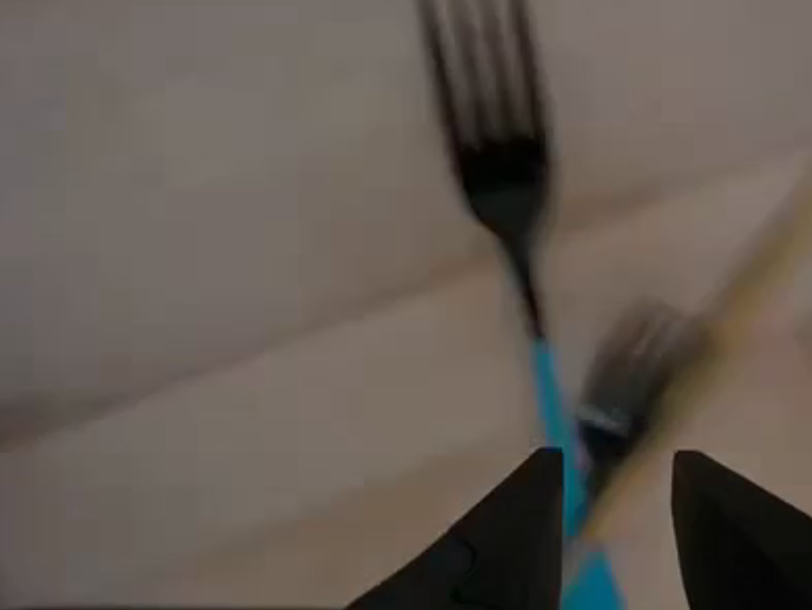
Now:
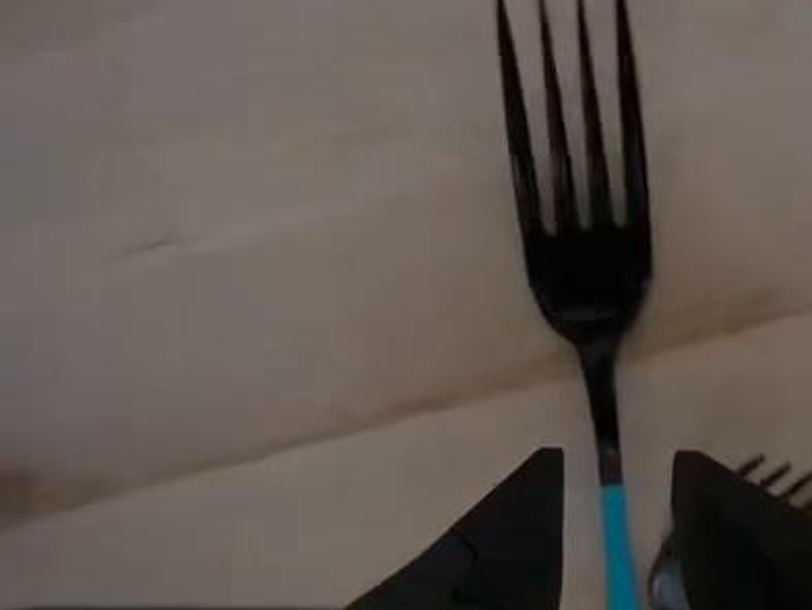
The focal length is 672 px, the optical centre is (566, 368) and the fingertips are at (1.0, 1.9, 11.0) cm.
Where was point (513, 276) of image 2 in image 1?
[446, 184]
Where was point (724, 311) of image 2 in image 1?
[612, 196]
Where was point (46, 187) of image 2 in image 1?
[34, 141]
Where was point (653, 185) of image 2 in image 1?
[551, 97]
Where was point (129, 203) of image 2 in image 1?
[112, 151]
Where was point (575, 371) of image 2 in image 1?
[503, 257]
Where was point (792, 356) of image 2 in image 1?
[666, 228]
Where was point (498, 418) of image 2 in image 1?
[446, 303]
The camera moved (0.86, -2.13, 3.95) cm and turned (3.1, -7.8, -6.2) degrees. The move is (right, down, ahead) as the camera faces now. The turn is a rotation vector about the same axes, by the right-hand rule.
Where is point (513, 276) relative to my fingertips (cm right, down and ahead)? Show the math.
Match in image 1: (446, 184)
Lens distortion: small
With the camera's turn undone = (446, 184) rotated by (-3.1, 7.8, 6.2) degrees = (558, 218)
Parallax in y = 218 - 276 = -58 px
Pixels from centre = 218 - 368 = -150 px
Depth = (focal length * move down - pixels from centre * move ahead) / parallax = (672 * (-2.13) - (-150) * 3.95) / (-58) = (-1431.36 - (-592.5)) / (-58) = -838.86 / (-58) = 14.5 cm
Right of the camera = (x - centre x) * depth / focal length = (513 - 566) * 14.5 / 672 = -1.1 cm
Down from the camera = (y - centre y) * depth / focal length = (276 - 368) * 14.5 / 672 = -2.0 cm
Offset = (right, down, depth) - fingertips = (-1.1, -2.0, 14.5) - (1.0, 1.9, 11.0) = (-2.1, -3.9, 3.5) cm
Between the fingers? no
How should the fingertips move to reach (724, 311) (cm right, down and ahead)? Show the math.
Match in image 1: (612, 196)
Lens distortion: small
With the camera's turn undone = (612, 196) rotated by (-3.1, 7.8, 6.2) degrees = (721, 242)
Parallax in y = 242 - 311 = -69 px
Pixels from centre = 242 - 368 = -126 px
Depth = (focal length * move down - pixels from centre * move ahead) / parallax = (672 * (-2.13) - (-126) * 3.95) / (-69) = (-1431.36 - (-497.7)) / (-69) = -933.66 / (-69) = 13.5 cm
Right of the camera = (x - centre x) * depth / focal length = (724 - 566) * 13.5 / 672 = 3.2 cm
Down from the camera = (y - centre y) * depth / focal length = (311 - 368) * 13.5 / 672 = -1.1 cm
Offset = (right, down, depth) - fingertips = (3.2, -1.1, 13.5) - (1.0, 1.9, 11.0) = (2.2, -3.0, 2.5) cm
Between the fingers? no
